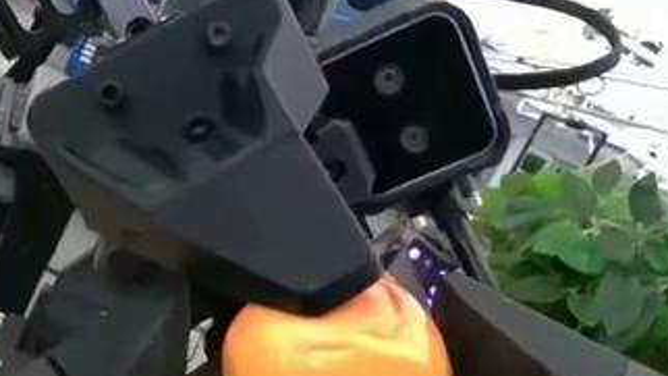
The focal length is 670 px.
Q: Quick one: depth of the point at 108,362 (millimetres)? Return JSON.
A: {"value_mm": 72}
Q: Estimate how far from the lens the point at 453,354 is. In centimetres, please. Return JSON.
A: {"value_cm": 9.9}
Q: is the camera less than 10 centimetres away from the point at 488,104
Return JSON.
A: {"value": false}
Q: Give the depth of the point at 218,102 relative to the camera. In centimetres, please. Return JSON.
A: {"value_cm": 13.3}
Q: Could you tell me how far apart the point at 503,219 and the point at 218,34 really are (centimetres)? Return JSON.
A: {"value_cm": 38.0}
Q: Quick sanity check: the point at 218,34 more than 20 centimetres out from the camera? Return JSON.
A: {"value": false}
